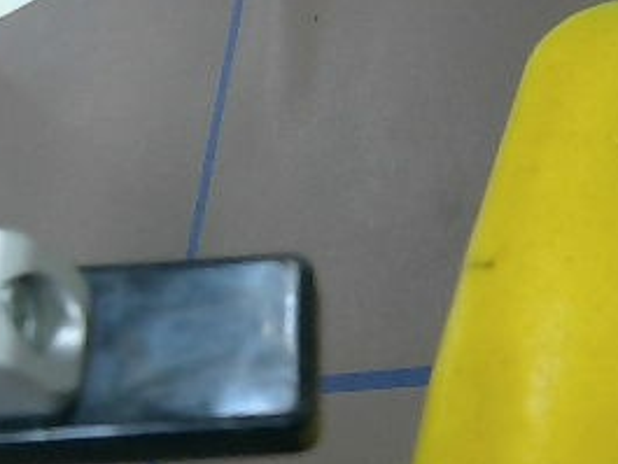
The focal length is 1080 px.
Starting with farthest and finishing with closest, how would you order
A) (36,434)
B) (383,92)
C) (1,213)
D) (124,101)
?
(1,213) > (124,101) > (383,92) > (36,434)

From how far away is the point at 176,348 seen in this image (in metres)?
0.108

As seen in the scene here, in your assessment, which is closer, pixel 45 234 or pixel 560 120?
pixel 560 120

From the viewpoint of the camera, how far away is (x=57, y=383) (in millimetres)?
104

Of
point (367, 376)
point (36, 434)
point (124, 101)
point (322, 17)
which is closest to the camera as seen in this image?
point (36, 434)

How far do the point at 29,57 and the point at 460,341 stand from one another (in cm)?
94.7

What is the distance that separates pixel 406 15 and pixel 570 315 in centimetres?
54.6

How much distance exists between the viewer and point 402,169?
599 millimetres

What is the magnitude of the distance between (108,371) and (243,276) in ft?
0.053

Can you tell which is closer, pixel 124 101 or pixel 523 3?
pixel 523 3

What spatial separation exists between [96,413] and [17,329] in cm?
1.1

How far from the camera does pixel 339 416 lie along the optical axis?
57.0 cm

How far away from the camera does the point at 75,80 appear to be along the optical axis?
36.56 inches

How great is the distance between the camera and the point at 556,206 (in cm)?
12.2

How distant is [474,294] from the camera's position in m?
0.123

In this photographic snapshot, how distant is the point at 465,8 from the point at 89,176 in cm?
37.0

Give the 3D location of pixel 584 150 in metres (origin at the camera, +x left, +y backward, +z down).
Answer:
(-0.033, -0.125, -0.010)

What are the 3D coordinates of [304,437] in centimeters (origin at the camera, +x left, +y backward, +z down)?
(0.0, -10.5, 2.0)

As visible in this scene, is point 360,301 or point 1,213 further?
point 1,213

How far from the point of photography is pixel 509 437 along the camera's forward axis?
0.359 feet

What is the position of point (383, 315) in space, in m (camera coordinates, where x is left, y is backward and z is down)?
(-0.040, -0.571, 0.045)

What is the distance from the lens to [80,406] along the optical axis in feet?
0.349

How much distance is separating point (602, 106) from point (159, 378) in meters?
0.062
